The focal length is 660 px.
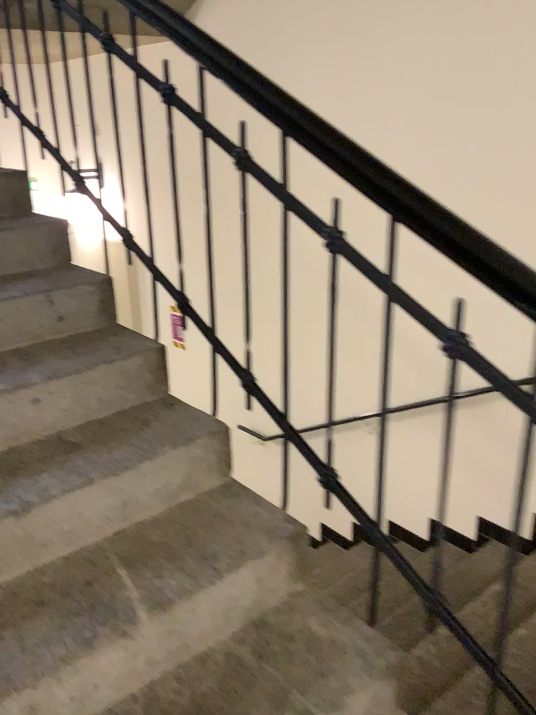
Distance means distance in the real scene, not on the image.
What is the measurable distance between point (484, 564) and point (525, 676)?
1.05 meters

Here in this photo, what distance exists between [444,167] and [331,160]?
216cm

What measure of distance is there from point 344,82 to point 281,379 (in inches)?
97.3

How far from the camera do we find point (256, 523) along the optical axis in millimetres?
1569

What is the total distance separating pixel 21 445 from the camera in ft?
5.50

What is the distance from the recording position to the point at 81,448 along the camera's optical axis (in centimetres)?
164

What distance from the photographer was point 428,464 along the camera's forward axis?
3800mm

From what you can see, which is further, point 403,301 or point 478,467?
point 478,467

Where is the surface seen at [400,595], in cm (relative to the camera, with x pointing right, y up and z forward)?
(61, -109, 308)

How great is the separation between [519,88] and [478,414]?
5.18ft

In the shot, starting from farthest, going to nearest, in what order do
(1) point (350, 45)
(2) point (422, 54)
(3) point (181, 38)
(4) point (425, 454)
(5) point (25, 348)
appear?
1. (4) point (425, 454)
2. (1) point (350, 45)
3. (2) point (422, 54)
4. (5) point (25, 348)
5. (3) point (181, 38)

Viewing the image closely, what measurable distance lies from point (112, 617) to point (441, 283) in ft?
8.60

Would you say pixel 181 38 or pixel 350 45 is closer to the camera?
pixel 181 38

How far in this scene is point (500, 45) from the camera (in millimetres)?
2841

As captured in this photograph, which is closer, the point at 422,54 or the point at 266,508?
the point at 266,508

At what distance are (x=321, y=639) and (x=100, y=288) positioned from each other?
1.25m

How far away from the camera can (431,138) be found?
3227mm

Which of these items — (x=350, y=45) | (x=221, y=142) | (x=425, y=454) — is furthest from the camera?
(x=425, y=454)

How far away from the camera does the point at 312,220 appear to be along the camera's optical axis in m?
1.40

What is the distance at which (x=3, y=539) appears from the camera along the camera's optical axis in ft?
4.66

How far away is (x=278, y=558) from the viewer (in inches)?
61.0

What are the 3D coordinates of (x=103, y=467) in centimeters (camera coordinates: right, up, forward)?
(-39, -26, 156)

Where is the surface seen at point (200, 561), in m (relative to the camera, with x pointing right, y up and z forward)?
(-0.15, -0.45, 1.46)
